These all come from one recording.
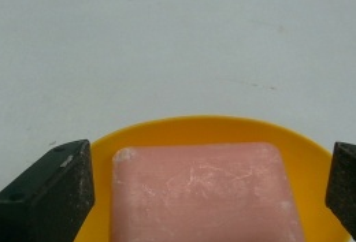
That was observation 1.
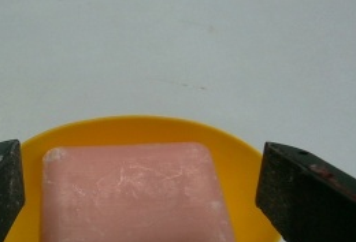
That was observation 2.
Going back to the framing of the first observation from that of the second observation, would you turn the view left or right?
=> left
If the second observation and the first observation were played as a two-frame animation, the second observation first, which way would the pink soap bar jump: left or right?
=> right
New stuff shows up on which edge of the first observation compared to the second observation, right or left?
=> left
